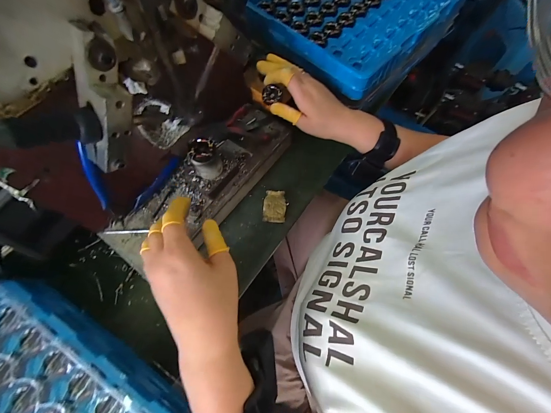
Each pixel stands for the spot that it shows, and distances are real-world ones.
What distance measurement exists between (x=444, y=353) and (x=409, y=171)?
20.6 centimetres

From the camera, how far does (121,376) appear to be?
0.856 feet

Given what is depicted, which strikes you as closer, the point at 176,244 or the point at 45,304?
the point at 176,244

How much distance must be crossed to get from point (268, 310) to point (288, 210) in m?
0.32

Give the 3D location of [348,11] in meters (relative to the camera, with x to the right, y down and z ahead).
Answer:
(0.127, -0.342, 0.442)

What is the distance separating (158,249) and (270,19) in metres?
0.41

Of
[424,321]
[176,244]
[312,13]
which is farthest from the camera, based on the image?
[312,13]

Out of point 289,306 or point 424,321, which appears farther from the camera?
point 289,306

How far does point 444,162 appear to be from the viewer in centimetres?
27.3

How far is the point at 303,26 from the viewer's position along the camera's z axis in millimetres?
425

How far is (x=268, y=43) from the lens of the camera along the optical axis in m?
0.45

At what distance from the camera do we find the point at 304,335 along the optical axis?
0.880 ft

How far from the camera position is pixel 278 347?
0.47 m

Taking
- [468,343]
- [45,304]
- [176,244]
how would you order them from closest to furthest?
[468,343] < [176,244] < [45,304]

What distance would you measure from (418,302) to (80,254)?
1.412 feet

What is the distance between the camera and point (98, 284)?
0.36 meters

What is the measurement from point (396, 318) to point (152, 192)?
1.064ft

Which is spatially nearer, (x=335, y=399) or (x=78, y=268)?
(x=335, y=399)

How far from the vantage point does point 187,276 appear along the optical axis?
8.27 inches

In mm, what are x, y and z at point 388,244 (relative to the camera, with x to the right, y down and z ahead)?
(112, 38, 252)

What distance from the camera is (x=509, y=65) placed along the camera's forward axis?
1140 mm

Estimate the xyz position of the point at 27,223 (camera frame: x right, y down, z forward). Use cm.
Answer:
(-26.4, 1.8, 26.9)

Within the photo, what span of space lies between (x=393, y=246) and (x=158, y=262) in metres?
0.22
